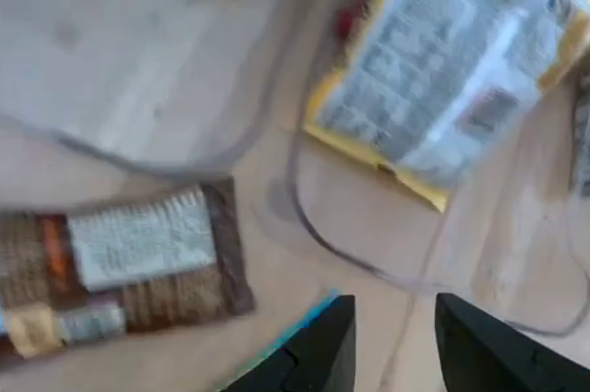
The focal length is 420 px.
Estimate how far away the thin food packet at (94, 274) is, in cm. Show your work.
Physical size ≈ 5.7 cm
Edges: (83, 208), (106, 338)
Apparent size = √((106 − 83)² + (338 − 208)²) = 132 px
Distance = focal length × physical size ÷ apparent size = 420 × 5.7 ÷ 132 = 18.1 cm
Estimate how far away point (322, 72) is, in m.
0.255
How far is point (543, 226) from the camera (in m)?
0.336
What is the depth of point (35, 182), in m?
0.184
